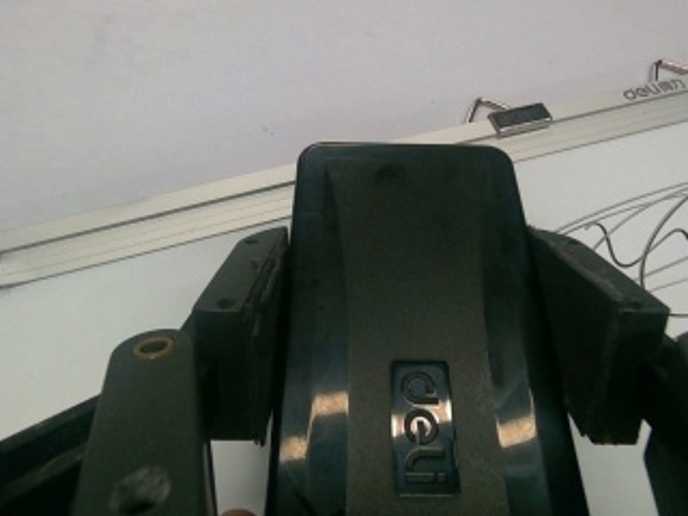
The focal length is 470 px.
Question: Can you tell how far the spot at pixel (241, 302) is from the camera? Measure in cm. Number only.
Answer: 6.9

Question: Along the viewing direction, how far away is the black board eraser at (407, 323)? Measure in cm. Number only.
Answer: 7.9

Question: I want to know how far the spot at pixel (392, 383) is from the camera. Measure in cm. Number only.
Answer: 7.4

